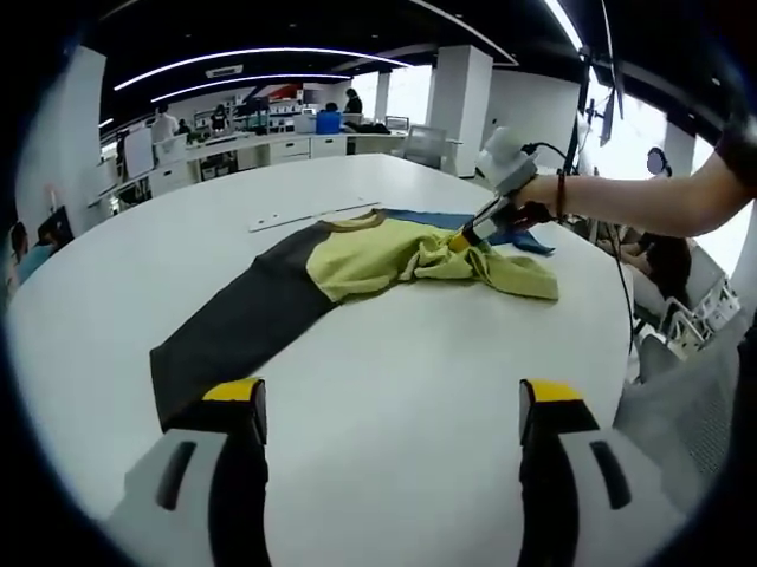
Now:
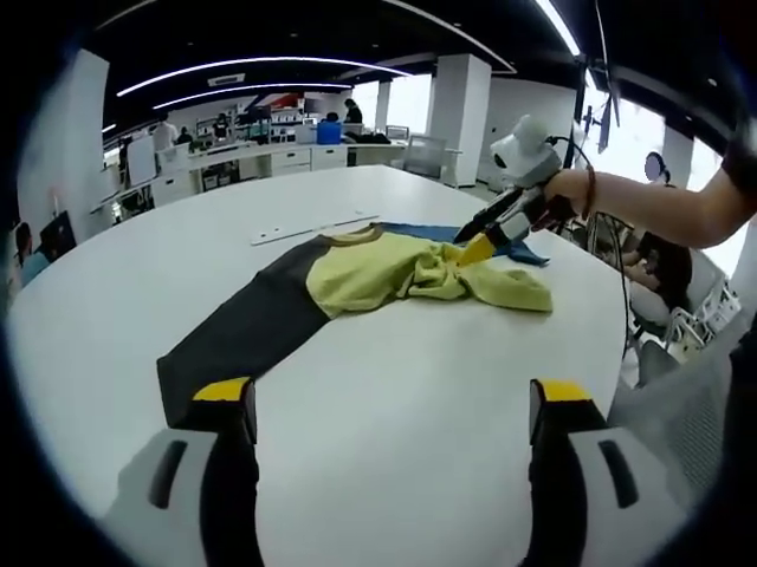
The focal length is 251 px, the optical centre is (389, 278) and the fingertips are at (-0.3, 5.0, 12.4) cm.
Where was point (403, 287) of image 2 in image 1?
[408, 269]
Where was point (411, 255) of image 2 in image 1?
[411, 239]
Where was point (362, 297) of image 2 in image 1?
[364, 278]
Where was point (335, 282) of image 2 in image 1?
[336, 265]
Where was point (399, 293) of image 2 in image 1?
[403, 275]
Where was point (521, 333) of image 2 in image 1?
[526, 320]
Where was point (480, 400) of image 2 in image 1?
[487, 389]
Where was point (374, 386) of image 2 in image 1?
[379, 374]
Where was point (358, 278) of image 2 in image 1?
[358, 261]
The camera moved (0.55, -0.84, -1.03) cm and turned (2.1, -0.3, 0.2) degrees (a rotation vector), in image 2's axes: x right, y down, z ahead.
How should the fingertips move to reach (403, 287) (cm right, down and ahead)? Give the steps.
Same point in image 1: (408, 269)
Lens distortion: small
With the camera's turn undone = (408, 269) rotated by (-2.1, 0.3, -0.2) degrees = (409, 278)
Shift in y = 278 − 287 = -9 px, too small to triangulate
Estimated depth ≈ 33.6 cm
Right of the camera = (x − centre x) × depth / focal length = (403 − 389) × 33.6 / 251 = 1.9 cm
Down from the camera = (y − centre y) × depth / focal length = (287 − 278) × 33.6 / 251 = 1.2 cm
From the fingertips = (right, down, depth) − fingertips = (1.9, 1.2, 33.6) − (-0.3, 5.0, 12.4) = (2.2, -3.8, 21.2) cm
Is that point where the fingertips would close? no
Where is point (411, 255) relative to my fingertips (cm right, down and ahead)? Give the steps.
Same point in image 1: (411, 239)
Lens distortion: small
With the camera's turn undone = (411, 239) rotated by (-2.1, 0.3, -0.2) degrees = (412, 248)
Shift in y = 248 − 255 = -7 px, too small to triangulate
Estimated depth ≈ 36.5 cm
Right of the camera = (x − centre x) × depth / focal length = (411 − 389) × 36.5 / 251 = 3.2 cm
Down from the camera = (y − centre y) × depth / focal length = (255 − 278) × 36.5 / 251 = -3.3 cm
From the fingertips = (right, down, depth) − fingertips = (3.2, -3.3, 36.5) − (-0.3, 5.0, 12.4) = (3.5, -8.3, 24.1) cm
Is that point where the fingertips would close? no
